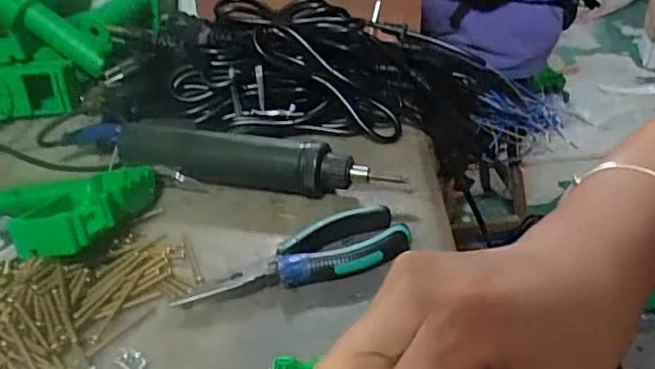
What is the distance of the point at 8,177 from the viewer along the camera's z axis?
54.5 centimetres

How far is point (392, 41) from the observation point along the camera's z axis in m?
0.58

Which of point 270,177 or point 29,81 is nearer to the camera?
point 270,177

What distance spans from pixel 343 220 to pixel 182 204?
0.14 meters

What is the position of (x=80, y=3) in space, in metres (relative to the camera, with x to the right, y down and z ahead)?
(-0.315, -0.230, 0.707)

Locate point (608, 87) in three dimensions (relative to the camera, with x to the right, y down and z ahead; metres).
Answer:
(1.178, -0.406, 2.329)

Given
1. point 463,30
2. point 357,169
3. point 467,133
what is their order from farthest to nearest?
1. point 463,30
2. point 467,133
3. point 357,169

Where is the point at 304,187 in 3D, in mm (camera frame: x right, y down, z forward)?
(-18, 3, 444)

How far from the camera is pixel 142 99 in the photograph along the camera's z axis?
21.65 inches

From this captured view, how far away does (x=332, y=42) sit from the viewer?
0.53 metres

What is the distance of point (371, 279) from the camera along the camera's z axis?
0.37 metres

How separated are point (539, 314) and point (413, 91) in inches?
15.79

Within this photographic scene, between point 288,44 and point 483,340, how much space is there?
1.321 ft

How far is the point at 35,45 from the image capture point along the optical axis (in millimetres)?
631

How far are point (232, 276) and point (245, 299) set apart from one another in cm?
1.7

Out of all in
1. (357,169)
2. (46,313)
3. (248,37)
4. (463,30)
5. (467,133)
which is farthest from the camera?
(463,30)

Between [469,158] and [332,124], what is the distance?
164 millimetres

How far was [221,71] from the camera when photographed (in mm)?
536

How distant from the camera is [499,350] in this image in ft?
0.55

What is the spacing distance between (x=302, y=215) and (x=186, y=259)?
94mm

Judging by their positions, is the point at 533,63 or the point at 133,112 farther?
the point at 533,63

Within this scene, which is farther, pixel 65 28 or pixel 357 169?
pixel 65 28

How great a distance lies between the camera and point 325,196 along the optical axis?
44.8 centimetres
